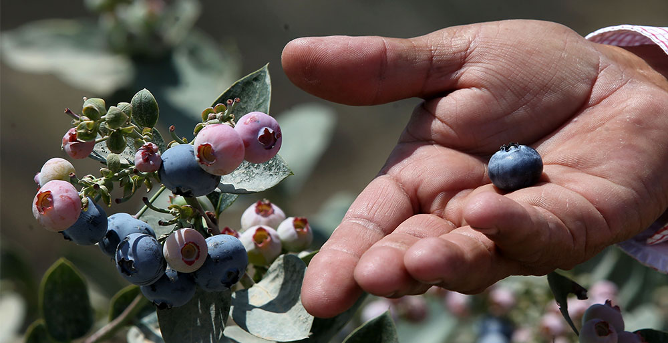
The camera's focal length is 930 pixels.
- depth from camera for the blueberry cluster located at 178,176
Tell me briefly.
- Approximately 25.2 cm.
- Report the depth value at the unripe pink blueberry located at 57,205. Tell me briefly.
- Its depth is about 25.0 cm.
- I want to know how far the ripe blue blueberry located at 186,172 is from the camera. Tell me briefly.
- The depth is 25.2 cm.
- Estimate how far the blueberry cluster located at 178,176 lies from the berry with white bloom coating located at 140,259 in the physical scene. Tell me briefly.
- It comes to 2.5 cm.
